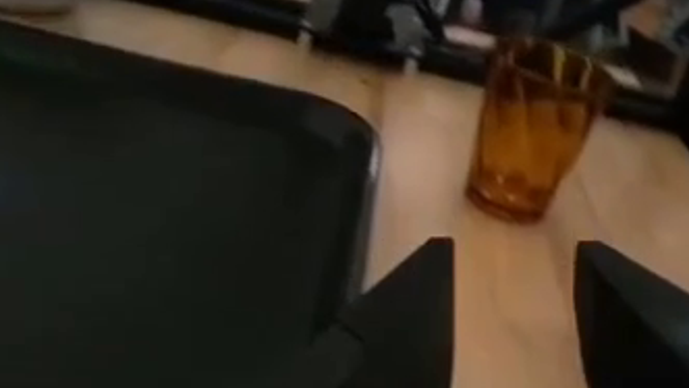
Can you tell if the spot at (274, 289) is more than 80 centimeters away from the camera? (yes/no) No.
Can you tell how far the spot at (575, 208) is from the camera, in cm? Tell me briefly. Its depth is about 50.7 centimeters.
Quick sanity check: the spot at (177, 320) more than 60 centimeters out from the camera? (yes/no) No.
Depth-wise, how much farther is the spot at (407, 227) than the spot at (592, 364), in cm? Tell me briefly. Estimated 35.0 centimeters.
distance from camera to the spot at (173, 11), in cm? Tell me briefly. Somewhere near 67.5 centimeters.
Estimate the camera's range to the spot at (411, 113). (Unit: cm) Tell me briefly. Maybe 59.1 centimeters.
